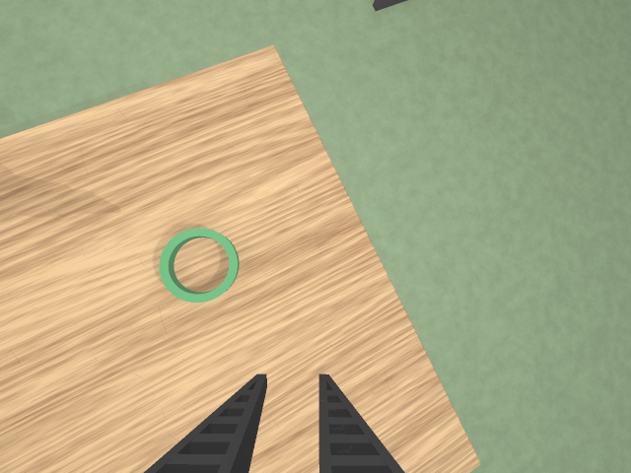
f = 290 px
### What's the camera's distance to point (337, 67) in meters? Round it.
1.5 m

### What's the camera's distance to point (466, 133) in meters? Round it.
1.6 m

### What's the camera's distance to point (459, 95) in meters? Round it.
1.6 m

